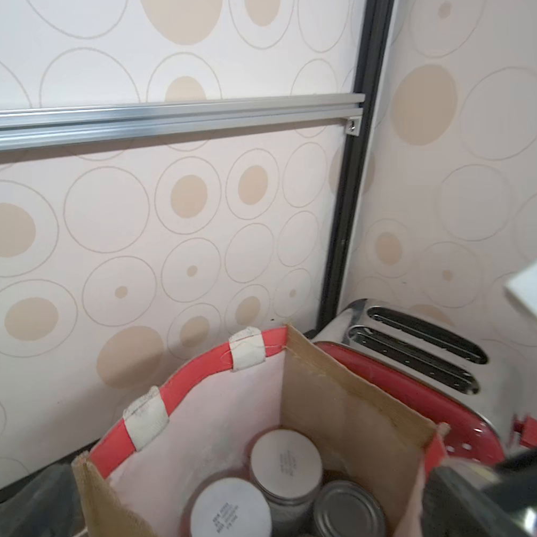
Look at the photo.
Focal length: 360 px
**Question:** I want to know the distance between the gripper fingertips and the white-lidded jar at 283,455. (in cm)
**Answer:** The fingertips are 36 centimeters from the white-lidded jar at 283,455.

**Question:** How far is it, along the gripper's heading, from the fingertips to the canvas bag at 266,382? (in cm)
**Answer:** It's 27 centimeters.

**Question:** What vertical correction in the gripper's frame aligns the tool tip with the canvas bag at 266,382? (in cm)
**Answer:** In gripper coordinates, the vertical correction needed to align with the canvas bag at 266,382 is 20 centimeters down.

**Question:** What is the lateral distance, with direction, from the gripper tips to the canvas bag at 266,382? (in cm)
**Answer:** Probably 2 centimeters to the right.

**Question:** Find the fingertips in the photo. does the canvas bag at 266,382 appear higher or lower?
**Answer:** The canvas bag at 266,382 is higher in the photo.

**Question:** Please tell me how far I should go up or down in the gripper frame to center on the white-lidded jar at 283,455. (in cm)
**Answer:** The up/down move of the end effector in its own frame that lines it up with the white-lidded jar at 283,455 is 28 centimeters down.

